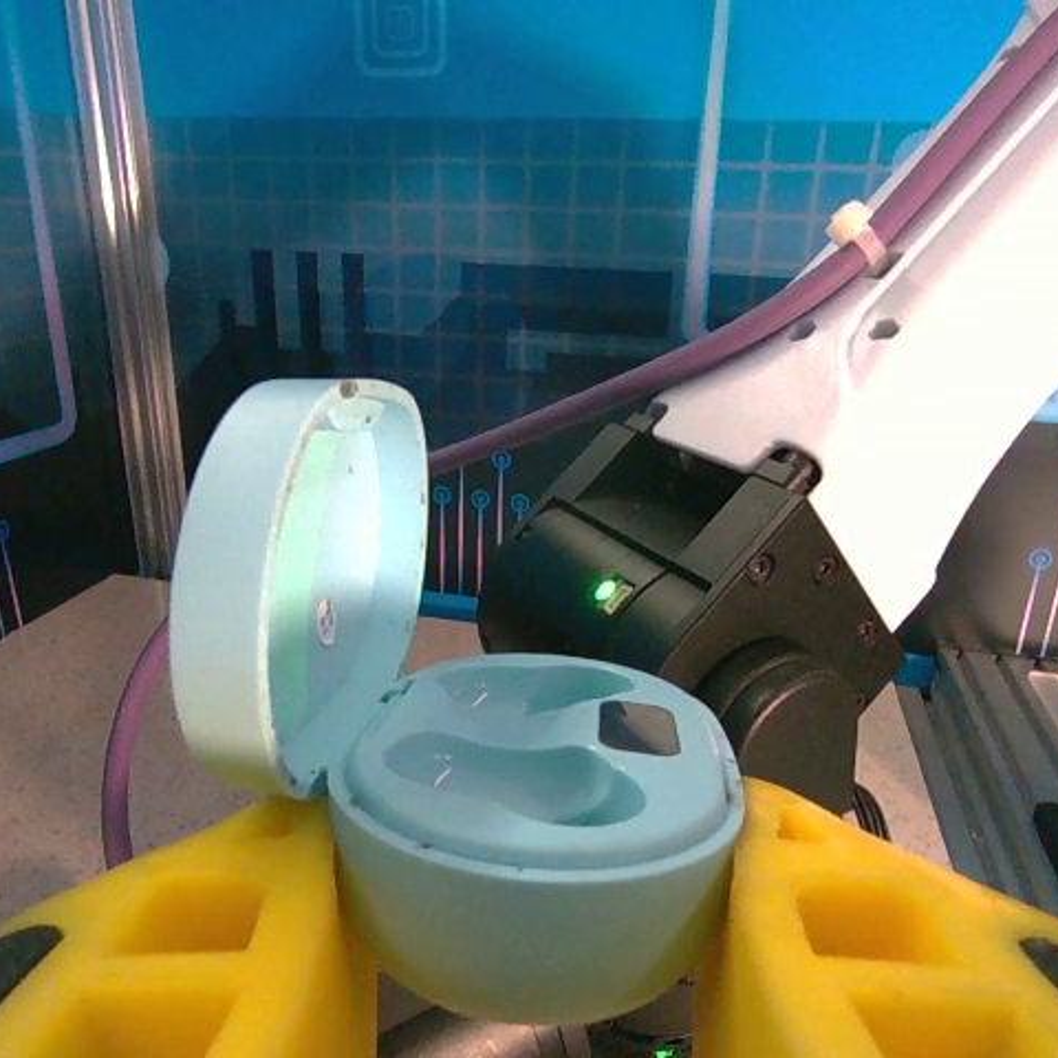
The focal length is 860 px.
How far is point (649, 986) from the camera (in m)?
0.07
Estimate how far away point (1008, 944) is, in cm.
6.1
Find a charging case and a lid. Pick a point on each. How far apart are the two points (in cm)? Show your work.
Charging case: pixel (578, 858), depth ≈ 6.6 cm
Lid: pixel (298, 560), depth ≈ 9.0 cm
Gap in the image plane ≈ 3.5 cm
Depth gap = 9.0 - 6.6 = 2.4 cm
Total distance = √(gap in the image plane² + depth gap²) = √(3.5² + 2.4²) = 4.2 cm
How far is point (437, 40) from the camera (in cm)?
65.7
